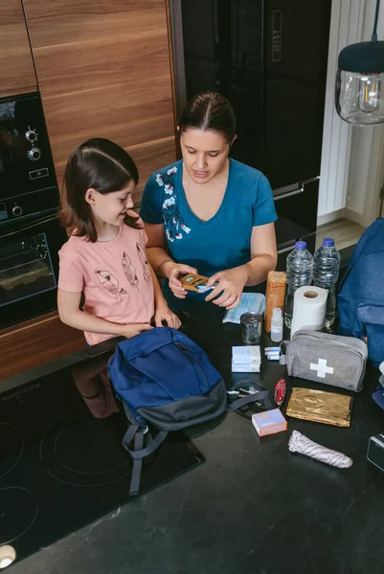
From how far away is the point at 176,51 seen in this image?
2.42 m

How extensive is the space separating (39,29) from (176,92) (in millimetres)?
697

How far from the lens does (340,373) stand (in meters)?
1.23

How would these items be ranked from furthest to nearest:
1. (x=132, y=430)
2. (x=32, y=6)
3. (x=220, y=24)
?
(x=220, y=24) → (x=32, y=6) → (x=132, y=430)

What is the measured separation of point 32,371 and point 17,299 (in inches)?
45.3

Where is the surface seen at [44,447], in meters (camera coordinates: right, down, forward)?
(-0.32, 0.35, 1.14)

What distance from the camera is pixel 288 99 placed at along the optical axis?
2.80 m

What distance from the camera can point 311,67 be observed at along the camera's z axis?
279 centimetres

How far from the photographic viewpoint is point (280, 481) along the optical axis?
104 cm

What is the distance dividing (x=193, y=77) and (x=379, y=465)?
6.76 feet

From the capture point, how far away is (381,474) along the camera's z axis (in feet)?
3.41

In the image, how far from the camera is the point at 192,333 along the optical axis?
1.48 metres

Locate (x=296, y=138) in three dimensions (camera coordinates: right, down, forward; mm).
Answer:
(578, -824, 2924)

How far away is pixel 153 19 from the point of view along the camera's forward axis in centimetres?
231

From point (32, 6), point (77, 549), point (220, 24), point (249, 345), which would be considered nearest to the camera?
point (77, 549)

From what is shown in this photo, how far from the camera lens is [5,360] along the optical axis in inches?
98.7

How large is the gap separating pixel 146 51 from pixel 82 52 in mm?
306

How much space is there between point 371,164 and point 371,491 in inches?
126

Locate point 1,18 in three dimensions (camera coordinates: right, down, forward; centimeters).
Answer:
(-71, -100, 196)

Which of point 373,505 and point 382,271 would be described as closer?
point 373,505

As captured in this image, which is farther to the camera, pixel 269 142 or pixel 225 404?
pixel 269 142

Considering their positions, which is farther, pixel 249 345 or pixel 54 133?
pixel 54 133

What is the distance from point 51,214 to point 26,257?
231mm
